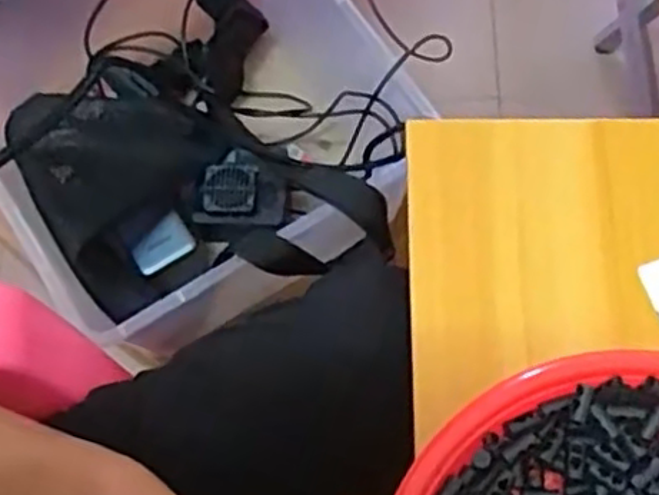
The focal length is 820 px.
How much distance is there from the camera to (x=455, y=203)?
435 mm

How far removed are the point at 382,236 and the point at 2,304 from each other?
27.1 cm

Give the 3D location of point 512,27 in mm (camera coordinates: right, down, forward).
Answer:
(268, -317, 1229)

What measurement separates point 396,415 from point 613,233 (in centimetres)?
15.7

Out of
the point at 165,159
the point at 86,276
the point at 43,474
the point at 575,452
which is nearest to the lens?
the point at 43,474

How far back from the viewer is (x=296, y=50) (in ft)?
2.66

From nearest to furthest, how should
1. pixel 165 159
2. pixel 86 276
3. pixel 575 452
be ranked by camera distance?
pixel 575 452, pixel 86 276, pixel 165 159

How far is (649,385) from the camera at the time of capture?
1.234 feet

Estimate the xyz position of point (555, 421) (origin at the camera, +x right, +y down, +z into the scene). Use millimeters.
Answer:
(107, 82, 380)

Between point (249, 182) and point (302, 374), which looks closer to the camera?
point (302, 374)

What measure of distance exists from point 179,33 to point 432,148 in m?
0.40

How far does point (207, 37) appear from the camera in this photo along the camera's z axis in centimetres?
78.1

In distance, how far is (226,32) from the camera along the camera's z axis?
2.545 ft

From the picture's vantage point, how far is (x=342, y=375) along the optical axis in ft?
1.56

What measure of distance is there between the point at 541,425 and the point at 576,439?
0.70 inches

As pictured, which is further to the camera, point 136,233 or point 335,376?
point 136,233

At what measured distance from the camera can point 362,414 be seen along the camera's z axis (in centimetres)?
47.2

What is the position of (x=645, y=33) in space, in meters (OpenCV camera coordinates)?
(0.378, -0.253, 0.994)

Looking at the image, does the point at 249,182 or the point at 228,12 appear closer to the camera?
the point at 249,182

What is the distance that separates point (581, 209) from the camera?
0.44 m

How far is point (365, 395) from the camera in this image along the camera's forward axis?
18.58 inches

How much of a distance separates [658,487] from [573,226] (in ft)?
0.47

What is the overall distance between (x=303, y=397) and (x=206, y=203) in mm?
260
